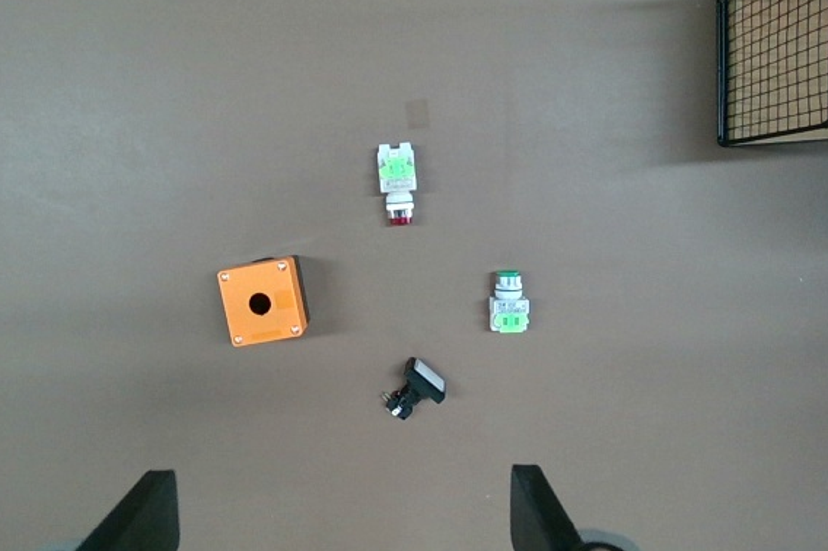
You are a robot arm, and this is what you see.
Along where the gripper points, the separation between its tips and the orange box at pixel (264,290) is 39.4 cm.
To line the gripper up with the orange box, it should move 10.7 cm to the left and 0.5 cm up.
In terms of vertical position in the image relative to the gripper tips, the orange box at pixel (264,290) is further up.
